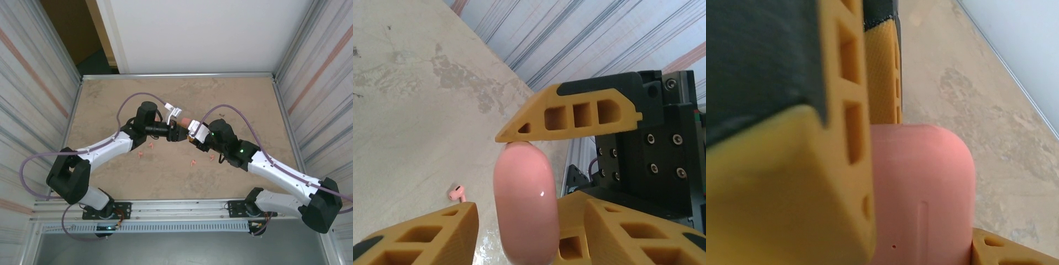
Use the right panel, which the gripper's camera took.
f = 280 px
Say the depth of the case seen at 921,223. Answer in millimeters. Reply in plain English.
The distance between the lens and the case seen at 921,223 is 69 mm.

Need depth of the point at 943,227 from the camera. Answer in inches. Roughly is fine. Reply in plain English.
Looking through the camera, the point at 943,227 is about 3 in away.

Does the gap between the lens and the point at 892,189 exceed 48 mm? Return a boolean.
True

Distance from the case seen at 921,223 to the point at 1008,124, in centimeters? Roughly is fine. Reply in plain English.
The distance from the point at 1008,124 to the case seen at 921,223 is 45 cm.

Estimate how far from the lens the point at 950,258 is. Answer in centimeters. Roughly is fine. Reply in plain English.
The depth of the point at 950,258 is 7 cm.

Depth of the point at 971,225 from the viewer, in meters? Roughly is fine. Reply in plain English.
From the lens, the point at 971,225 is about 0.07 m away.

